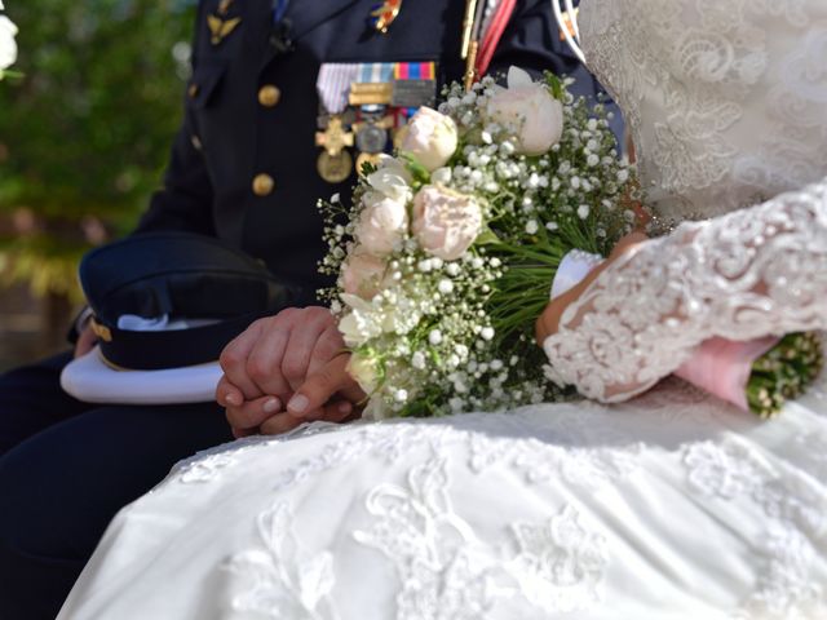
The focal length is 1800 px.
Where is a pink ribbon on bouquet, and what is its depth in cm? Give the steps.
Pixel: (706, 358)
Opposite edges: (561, 265), (747, 381)
Size in pixels = sqrt((747 - 561)^2 + (381 - 265)^2) = 219 px
Real size: about 14.9 cm
Distance = focal length * real size / size in pixels = 1800 * 14.9 / 219 = 122.5 cm
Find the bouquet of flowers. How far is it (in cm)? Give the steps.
Pixel: (471, 243)
Opposite edges: (370, 413), (566, 83)
Size in pixels = sqrt((566 - 370)^2 + (413 - 83)^2) = 384 px
Real size: about 28.2 cm
Distance = focal length * real size / size in pixels = 1800 * 28.2 / 384 = 132.2 cm
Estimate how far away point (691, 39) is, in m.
1.280
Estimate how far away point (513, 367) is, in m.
1.335
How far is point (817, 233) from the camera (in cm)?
117.4
